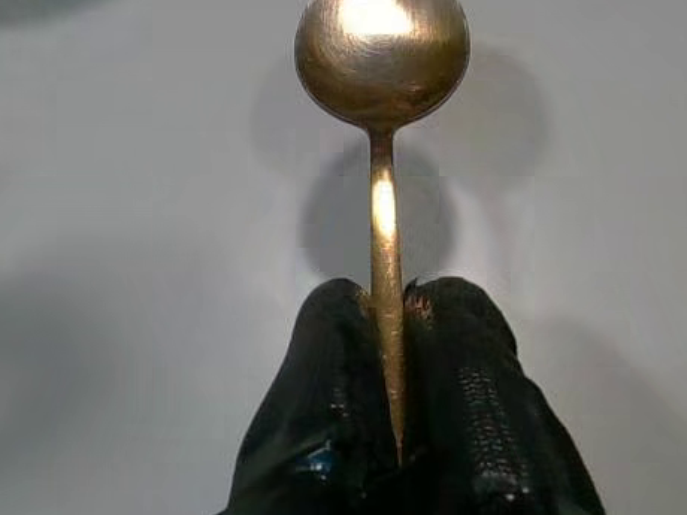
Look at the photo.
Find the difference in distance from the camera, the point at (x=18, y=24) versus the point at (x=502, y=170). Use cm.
6.1 centimeters.
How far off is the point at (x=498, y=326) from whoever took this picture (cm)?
8.4 centimeters.
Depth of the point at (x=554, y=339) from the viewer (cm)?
15.6 centimeters.
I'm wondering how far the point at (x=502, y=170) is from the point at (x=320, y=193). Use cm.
5.6 centimeters.
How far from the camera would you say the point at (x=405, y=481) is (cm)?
7.2 centimeters.
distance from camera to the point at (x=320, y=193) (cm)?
18.6 centimeters.
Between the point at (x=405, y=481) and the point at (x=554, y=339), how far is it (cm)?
9.6 centimeters.
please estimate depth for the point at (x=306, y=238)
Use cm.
17.8 centimeters.
